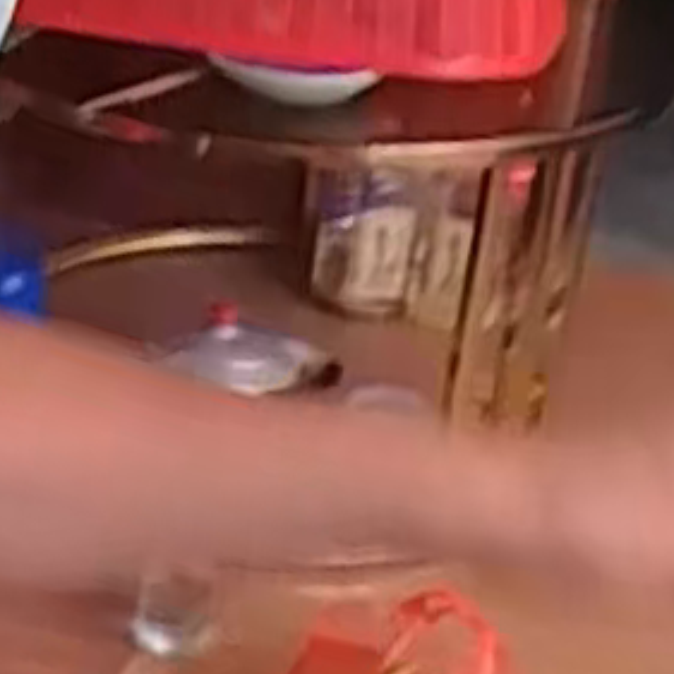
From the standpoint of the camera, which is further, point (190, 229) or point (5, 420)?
point (190, 229)

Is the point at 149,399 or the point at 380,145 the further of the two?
the point at 380,145

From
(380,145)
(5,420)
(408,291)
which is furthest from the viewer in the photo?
(408,291)

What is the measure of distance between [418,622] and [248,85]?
493mm

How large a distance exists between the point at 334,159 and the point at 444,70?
15.7 centimetres

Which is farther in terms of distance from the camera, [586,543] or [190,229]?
[190,229]

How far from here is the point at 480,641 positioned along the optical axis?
44.74 inches

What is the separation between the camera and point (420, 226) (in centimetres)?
187.2

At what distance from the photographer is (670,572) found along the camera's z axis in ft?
1.782

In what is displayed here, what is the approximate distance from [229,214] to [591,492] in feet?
4.761

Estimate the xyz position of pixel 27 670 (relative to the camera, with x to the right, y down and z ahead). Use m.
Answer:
(-0.265, 0.287, 1.330)

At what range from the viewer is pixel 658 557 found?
533mm

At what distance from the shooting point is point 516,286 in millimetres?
1828

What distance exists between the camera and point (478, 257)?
6.132 feet

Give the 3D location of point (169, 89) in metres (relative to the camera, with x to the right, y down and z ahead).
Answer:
(-0.141, -0.208, 1.314)

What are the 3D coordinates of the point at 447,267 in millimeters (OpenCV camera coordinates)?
(128, -81, 1860)

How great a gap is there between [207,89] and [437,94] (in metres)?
0.195

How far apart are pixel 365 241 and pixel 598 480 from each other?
1.415m

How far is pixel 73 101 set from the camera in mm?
1278

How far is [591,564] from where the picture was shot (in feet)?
1.762

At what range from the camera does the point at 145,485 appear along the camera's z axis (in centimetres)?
50.4

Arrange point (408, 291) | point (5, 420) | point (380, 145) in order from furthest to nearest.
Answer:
point (408, 291) → point (380, 145) → point (5, 420)

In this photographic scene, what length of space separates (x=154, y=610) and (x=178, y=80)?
45.7cm
